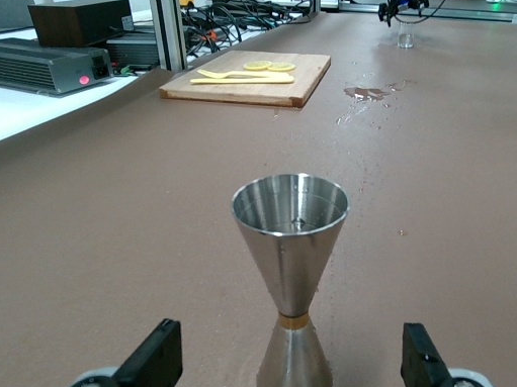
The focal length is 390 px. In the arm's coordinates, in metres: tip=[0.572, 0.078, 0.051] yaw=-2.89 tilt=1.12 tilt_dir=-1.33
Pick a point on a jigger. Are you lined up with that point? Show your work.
Jigger: pixel (290, 214)
Going straight down, the gripper lands at: (293, 331)
Error right in the picture ≈ -0.001 m
Error up in the picture ≈ 0.036 m
Picture right, in the arm's axes = (cos(yaw), sin(yaw)) = (cos(-2.89), sin(-2.89)) = (-0.969, -0.249)
Picture up, in the arm's axes = (-sin(yaw), cos(yaw)) = (0.249, -0.969)
Move = error right × picture right + error up × picture up = -0.001 × (-0.969, -0.249) + 0.036 × (0.249, -0.969) = (0.010, -0.035) m
New position = tip + move = (0.572, 0.078) + (0.010, -0.035) = (0.582, 0.043) m
Distance to move = √(0.010² + (-0.035)²) = 0.036 m
Lined up (within 0.02 m)? 0.036 ≥ 0.02, so no
